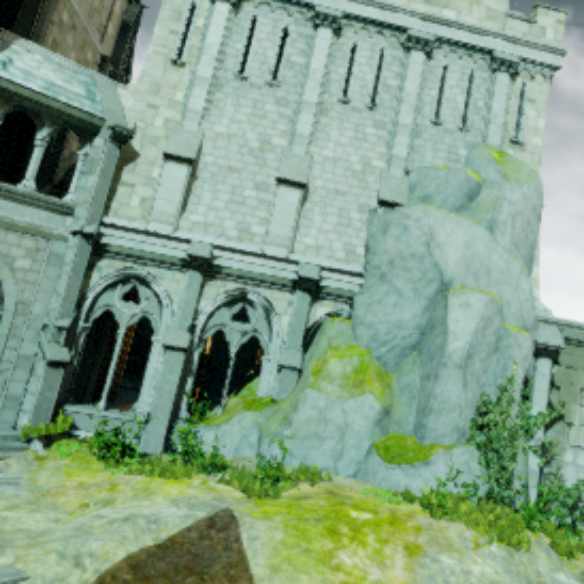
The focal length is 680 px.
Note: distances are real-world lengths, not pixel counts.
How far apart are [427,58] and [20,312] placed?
14378 millimetres

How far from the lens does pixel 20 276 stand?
64.5ft

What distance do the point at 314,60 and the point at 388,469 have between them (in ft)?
41.0

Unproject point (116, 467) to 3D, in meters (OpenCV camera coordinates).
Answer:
(-4.16, 4.10, 18.92)

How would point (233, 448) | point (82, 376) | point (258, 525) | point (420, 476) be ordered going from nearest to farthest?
point (258, 525) < point (420, 476) < point (233, 448) < point (82, 376)

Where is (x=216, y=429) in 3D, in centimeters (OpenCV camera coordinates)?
(-193, 360, 2062)

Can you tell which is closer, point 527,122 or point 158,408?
point 158,408

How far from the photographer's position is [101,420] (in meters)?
19.0

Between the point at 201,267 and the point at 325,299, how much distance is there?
3.77 meters

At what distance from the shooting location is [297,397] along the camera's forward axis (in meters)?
19.5

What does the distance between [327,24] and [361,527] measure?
589 inches

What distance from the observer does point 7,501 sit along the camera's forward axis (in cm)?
1657

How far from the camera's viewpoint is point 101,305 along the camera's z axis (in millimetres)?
21097

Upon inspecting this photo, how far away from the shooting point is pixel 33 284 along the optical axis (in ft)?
65.4

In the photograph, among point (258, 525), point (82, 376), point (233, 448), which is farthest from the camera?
point (82, 376)

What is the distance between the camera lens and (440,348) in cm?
1860

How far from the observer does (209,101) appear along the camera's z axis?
843 inches

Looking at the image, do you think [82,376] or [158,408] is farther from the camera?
[82,376]

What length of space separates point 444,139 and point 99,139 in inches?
423

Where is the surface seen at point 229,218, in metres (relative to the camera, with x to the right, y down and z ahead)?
(-1.80, -2.35, 21.08)

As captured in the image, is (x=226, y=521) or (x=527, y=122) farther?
(x=527, y=122)

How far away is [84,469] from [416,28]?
1615cm

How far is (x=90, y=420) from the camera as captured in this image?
2079 centimetres
